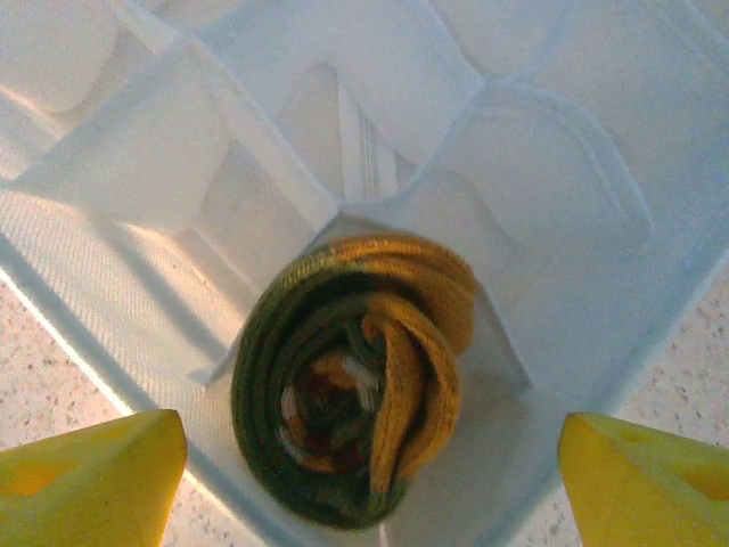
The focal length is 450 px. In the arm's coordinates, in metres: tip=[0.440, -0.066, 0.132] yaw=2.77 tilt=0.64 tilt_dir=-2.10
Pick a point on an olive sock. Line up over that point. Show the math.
Olive sock: at (354, 382)
Going straight down, the gripper lands at: (362, 419)
Offset right in the image ≈ -0.002 m
Offset up in the image ≈ 0.010 m
Image right, in the arm's axes = (cos(yaw), sin(yaw)) = (cos(2.77), sin(2.77)) = (-0.932, 0.363)
Image up, in the arm's axes = (-sin(yaw), cos(yaw)) = (-0.363, -0.932)
Move = offset right * image right + offset up * image up = -0.002 * (-0.932, 0.363) + 0.010 * (-0.363, -0.932) = (-0.002, -0.010) m
Goal = tip + move = (0.440, -0.066) + (-0.002, -0.010) = (0.438, -0.076) m
Distance to move = sqrt((-0.002)^2 + (-0.010)^2) = 0.010 m
Lined up before moving (within 0.02 m)? 0.010 < 0.02, so yes
